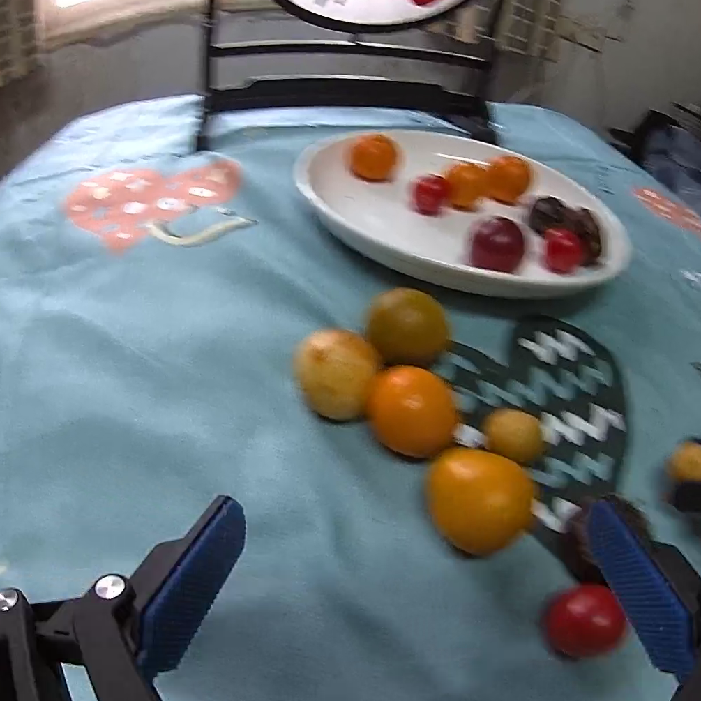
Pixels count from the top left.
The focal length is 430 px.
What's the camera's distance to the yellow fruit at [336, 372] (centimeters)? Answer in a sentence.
The camera sees the yellow fruit at [336, 372] at a depth of 16.9 cm.
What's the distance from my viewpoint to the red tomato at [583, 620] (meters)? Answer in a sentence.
The z-distance from the camera to the red tomato at [583, 620] is 0.122 m.
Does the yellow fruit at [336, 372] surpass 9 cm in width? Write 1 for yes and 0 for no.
0
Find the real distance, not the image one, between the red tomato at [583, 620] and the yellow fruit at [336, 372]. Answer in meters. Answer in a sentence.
The 3D distance between the red tomato at [583, 620] and the yellow fruit at [336, 372] comes to 0.132 m.
